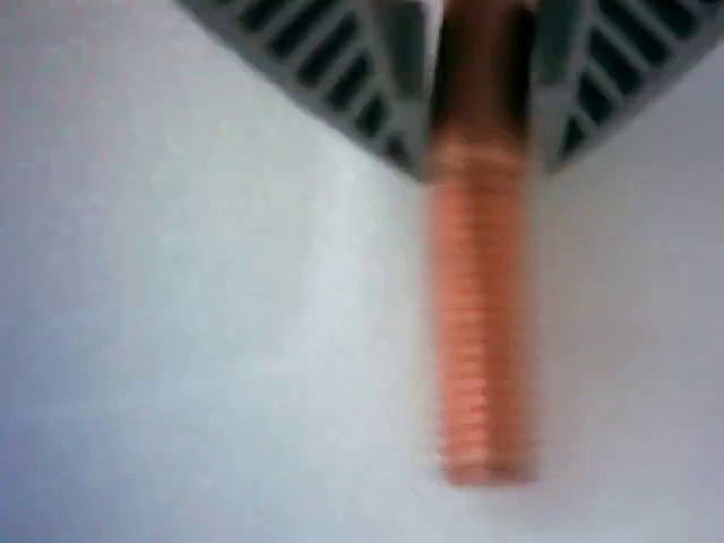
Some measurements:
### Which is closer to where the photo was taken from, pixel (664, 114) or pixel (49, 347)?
pixel (664, 114)

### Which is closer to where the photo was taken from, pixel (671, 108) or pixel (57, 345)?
pixel (671, 108)

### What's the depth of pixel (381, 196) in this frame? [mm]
120

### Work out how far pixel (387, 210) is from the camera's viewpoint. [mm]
122

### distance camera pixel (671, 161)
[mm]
116

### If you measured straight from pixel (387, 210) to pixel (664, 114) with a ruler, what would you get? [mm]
64

